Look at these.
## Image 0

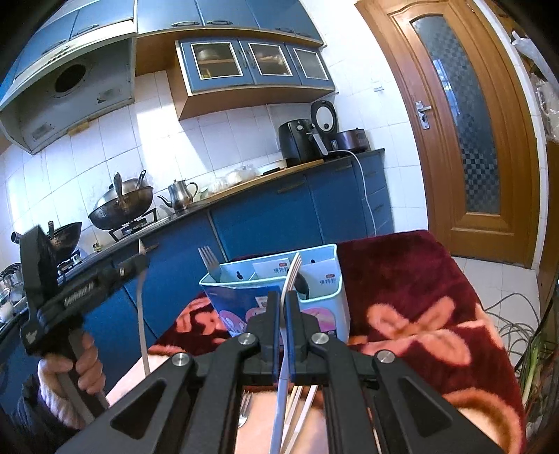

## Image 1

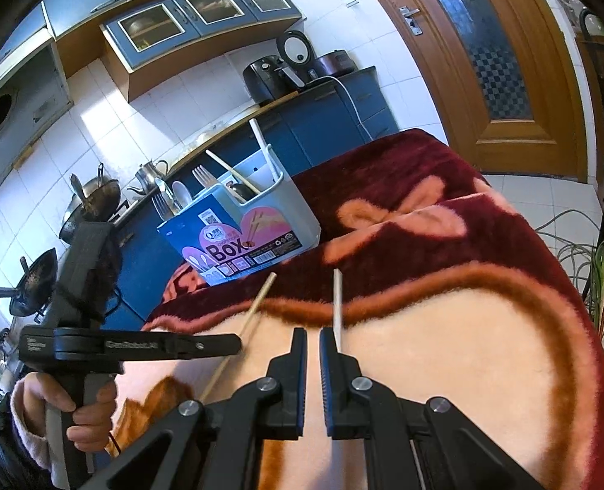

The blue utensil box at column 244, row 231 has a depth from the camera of 28 centimetres.
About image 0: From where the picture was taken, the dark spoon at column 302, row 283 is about 27 centimetres away.
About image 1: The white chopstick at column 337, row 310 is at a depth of 18 centimetres.
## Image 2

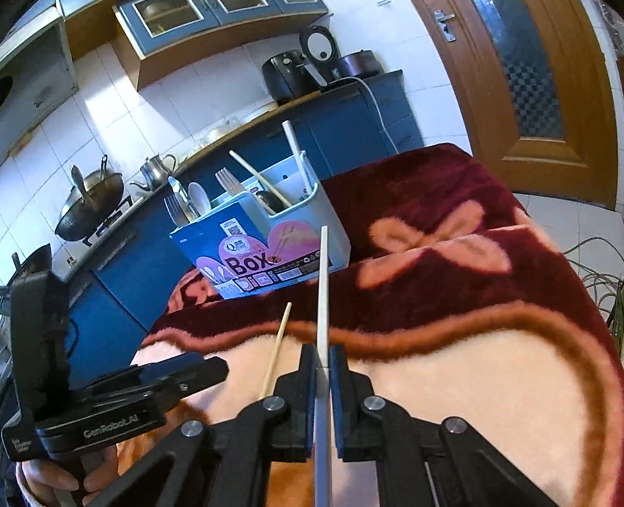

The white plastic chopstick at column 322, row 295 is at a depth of 14 centimetres.
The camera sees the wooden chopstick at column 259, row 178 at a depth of 29 centimetres.
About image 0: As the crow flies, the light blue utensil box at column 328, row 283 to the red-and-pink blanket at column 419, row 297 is 15 centimetres.
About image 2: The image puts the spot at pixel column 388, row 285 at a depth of 22 centimetres.
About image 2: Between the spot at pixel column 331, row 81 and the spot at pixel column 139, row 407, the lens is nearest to the spot at pixel column 139, row 407.
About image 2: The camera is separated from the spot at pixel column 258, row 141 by 80 centimetres.
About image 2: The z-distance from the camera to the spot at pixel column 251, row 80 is 122 centimetres.
